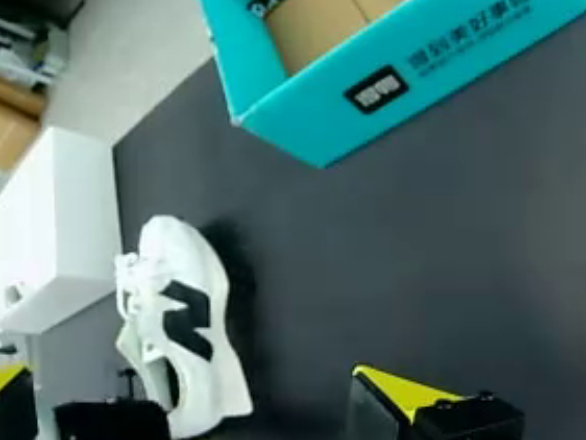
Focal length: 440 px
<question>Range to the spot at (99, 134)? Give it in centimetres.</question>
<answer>246.8</answer>
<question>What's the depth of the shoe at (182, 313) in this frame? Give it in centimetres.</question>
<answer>48.0</answer>
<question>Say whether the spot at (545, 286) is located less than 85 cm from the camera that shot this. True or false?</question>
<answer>True.</answer>
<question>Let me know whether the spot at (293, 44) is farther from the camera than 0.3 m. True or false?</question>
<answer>True.</answer>
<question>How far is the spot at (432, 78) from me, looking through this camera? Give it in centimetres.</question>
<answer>42.0</answer>
